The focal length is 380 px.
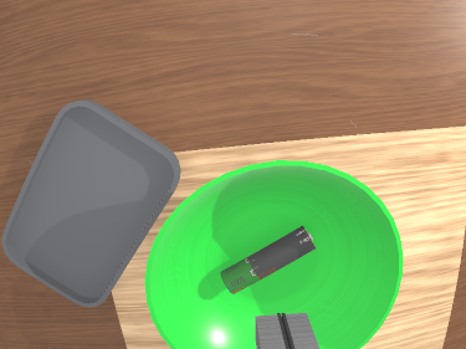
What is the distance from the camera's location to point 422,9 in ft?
0.757

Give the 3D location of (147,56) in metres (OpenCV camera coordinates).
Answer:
(-0.054, -0.075, 0.232)

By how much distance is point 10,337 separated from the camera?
0.282 meters

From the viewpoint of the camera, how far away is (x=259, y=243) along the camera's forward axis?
263mm

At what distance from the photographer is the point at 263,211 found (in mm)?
256

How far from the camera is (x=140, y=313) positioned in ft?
0.912

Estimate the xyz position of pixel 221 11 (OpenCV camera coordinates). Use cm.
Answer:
(-0.7, -10.3, 22.7)

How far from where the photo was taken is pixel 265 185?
0.239m

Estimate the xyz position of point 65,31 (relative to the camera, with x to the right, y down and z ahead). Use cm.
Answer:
(-11.0, -9.4, 22.4)

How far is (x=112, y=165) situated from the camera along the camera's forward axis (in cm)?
24.5

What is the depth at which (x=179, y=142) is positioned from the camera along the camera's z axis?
247mm

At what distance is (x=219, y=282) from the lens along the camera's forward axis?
268 mm

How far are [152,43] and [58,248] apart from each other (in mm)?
161
